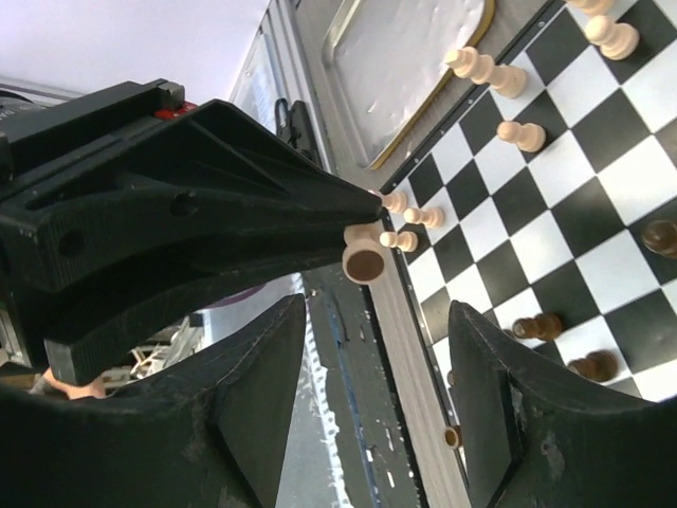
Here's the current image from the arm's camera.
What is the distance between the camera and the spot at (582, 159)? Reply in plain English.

Roughly 23.2 cm.

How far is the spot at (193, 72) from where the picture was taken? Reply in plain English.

The spot at (193, 72) sits about 75.2 cm away.

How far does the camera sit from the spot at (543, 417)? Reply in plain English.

I'd say 5.8 cm.

